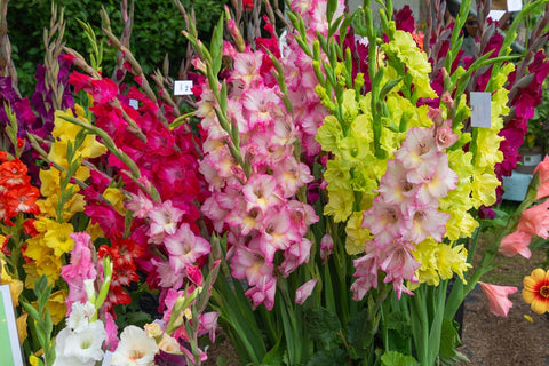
Can I get the width of the price tag at [480, 109]?
=> 0.03 m.
Before I do anything, I need to know how wide the pale pink petal at [499, 297] is.
=> 0.05 m.
The pink flower cluster at [159, 173]: how wide?
=> 0.19 m.
